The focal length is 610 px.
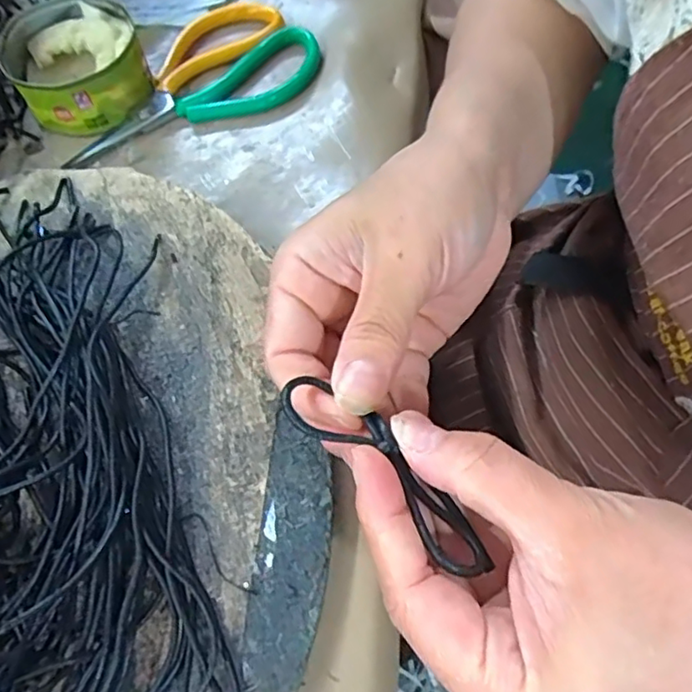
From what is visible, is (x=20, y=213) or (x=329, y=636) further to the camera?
(x=20, y=213)

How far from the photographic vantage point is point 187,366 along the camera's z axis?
0.957 feet

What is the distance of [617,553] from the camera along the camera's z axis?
0.145m

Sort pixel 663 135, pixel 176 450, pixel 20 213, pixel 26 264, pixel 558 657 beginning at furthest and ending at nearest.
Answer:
1. pixel 20 213
2. pixel 26 264
3. pixel 176 450
4. pixel 663 135
5. pixel 558 657

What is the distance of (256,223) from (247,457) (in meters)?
0.143

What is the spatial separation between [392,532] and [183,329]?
0.585ft

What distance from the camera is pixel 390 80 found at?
0.392m

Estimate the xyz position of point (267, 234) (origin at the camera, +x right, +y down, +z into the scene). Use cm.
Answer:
(-4.4, -6.3, 34.3)

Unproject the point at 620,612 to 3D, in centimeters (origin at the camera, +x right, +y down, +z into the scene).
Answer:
(6.3, 6.1, 14.0)

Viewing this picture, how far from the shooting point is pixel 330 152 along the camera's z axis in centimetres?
36.2

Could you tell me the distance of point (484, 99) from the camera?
23.7cm

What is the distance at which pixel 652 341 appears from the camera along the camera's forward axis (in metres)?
0.301

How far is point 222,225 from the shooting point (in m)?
0.329

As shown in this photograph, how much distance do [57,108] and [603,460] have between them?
0.371m

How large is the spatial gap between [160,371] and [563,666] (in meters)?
0.215

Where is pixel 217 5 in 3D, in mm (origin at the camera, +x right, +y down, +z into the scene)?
(-90, -240, 428)

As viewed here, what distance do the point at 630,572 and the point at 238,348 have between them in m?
0.200

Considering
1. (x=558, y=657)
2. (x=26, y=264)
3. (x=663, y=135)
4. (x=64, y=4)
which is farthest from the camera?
(x=64, y=4)

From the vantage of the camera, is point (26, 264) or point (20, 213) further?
point (20, 213)

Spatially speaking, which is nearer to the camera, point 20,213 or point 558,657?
point 558,657

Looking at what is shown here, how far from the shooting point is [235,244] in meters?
0.323

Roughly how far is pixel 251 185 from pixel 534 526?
27.2 cm

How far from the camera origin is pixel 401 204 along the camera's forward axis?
20.1 cm
